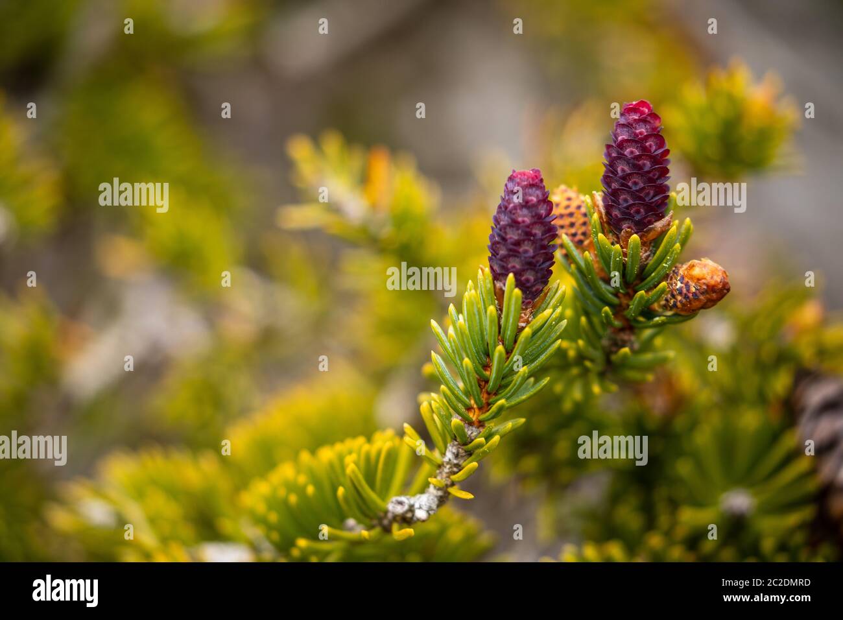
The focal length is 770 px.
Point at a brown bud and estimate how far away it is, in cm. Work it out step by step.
Pixel: (572, 218)
Endpoints: (561, 185), (583, 251)
Apparent span = sqrt((583 - 561)^2 + (251 - 185)^2) = 70 px
Real span ≈ 1.1 cm
Depth = focal length * real span / apparent span = 770 * 1.1 / 70 = 12.1 cm
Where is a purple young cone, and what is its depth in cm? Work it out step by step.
Pixel: (522, 235)
Endpoints: (522, 305), (524, 171)
Apparent span = sqrt((524 - 522)^2 + (305 - 171)^2) = 134 px
Real span ≈ 1.9 cm
Depth = focal length * real span / apparent span = 770 * 1.9 / 134 = 10.9 cm
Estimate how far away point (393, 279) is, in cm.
17.9
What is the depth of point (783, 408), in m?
0.160
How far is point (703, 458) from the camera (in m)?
0.154
